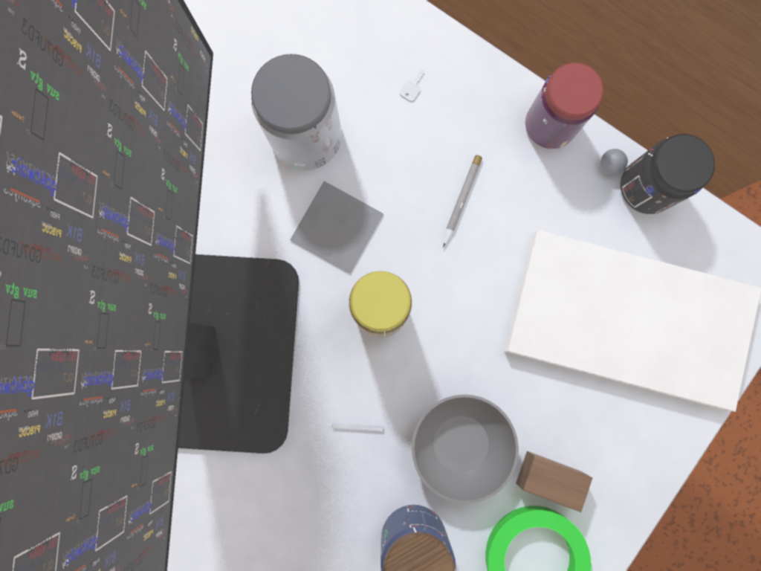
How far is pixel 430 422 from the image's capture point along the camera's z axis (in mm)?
768

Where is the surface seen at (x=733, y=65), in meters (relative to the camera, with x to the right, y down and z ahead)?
(0.522, -0.325, 1.021)

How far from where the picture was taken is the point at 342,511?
0.773m

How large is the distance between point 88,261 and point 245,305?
36.8 centimetres

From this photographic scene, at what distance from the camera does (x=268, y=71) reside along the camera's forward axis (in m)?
0.679

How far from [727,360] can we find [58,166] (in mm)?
696

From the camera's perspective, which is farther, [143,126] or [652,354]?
[652,354]

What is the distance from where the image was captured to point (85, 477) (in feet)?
1.433

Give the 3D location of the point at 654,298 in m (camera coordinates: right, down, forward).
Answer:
(0.305, 0.015, 0.771)

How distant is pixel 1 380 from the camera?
333mm

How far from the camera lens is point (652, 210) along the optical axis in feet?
2.554

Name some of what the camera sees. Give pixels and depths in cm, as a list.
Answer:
- jar [564, 105]: 70.5 cm

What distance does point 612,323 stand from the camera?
76.8cm

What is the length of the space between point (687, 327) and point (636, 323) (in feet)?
0.186

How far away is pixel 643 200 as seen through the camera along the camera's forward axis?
76.2cm

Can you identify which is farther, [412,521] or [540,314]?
[540,314]

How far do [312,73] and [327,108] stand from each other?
0.120 ft

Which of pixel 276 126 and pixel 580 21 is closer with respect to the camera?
pixel 276 126
